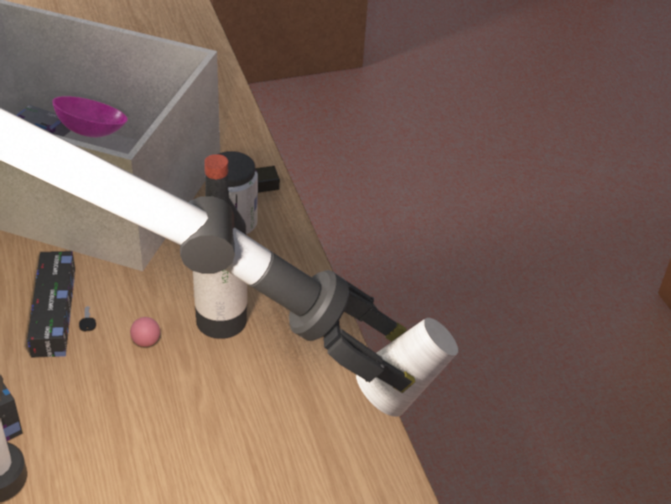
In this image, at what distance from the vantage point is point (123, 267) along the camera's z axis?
1.668 meters

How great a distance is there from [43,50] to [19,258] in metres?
0.387

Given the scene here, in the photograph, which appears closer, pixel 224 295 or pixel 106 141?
pixel 224 295

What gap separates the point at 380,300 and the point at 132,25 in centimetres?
102.5

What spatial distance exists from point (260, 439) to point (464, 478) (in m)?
1.094

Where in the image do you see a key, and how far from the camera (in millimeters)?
[87,322], 1577 millimeters

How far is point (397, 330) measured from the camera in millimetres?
1308

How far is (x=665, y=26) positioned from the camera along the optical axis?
389.4 centimetres

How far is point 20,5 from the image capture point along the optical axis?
179.2cm

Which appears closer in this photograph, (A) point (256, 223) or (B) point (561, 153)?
(A) point (256, 223)

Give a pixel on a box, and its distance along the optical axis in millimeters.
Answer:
[51,304], 1550 millimeters

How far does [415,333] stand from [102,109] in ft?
2.572

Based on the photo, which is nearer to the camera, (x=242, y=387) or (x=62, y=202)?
(x=242, y=387)

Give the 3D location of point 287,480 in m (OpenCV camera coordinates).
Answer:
(-0.063, 0.297, 1.400)

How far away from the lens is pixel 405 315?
2.789 m

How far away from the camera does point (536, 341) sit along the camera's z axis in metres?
2.746

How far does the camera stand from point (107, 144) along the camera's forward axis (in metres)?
1.881

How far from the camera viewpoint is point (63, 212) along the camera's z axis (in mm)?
1636

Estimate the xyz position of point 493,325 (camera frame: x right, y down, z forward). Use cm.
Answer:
(40.9, 19.0, 277.9)
